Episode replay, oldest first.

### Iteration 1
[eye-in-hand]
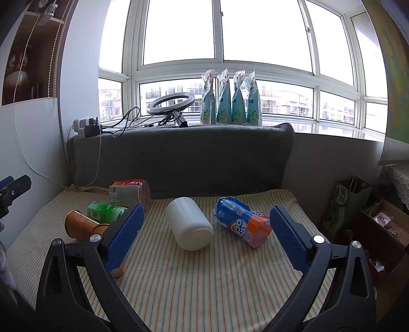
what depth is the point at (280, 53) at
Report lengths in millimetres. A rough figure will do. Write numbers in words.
Nine hundred eighty-one millimetres
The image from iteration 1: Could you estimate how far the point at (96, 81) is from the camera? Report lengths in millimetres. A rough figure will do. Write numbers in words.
Six hundred twenty-three millimetres
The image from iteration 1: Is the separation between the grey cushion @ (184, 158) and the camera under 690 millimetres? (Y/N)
Y

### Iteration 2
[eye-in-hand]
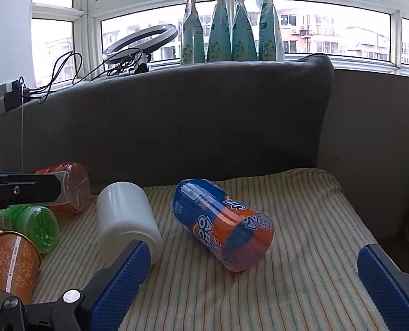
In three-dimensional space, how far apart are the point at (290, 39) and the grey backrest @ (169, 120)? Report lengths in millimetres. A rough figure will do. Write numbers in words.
Nine hundred twenty-six millimetres
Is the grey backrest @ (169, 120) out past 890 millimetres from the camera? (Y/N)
N
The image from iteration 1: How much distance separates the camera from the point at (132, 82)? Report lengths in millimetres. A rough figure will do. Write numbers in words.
One thousand thirty-seven millimetres
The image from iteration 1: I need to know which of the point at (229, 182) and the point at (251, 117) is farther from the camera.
The point at (251, 117)
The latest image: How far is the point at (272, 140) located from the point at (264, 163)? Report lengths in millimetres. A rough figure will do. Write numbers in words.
Forty-four millimetres
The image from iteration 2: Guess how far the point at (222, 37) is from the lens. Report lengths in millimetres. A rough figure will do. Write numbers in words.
Five hundred twenty-three millimetres
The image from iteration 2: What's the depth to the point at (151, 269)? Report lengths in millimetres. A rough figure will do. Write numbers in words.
Two hundred fifty-three millimetres
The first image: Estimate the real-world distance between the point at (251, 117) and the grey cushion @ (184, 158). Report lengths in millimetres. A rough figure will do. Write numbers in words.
Three hundred twenty-four millimetres
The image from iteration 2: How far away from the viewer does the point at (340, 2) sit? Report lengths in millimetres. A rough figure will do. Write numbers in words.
Eight hundred eighty millimetres
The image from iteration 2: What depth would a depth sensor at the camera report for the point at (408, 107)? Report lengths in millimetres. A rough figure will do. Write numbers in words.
Three hundred sixty-four millimetres
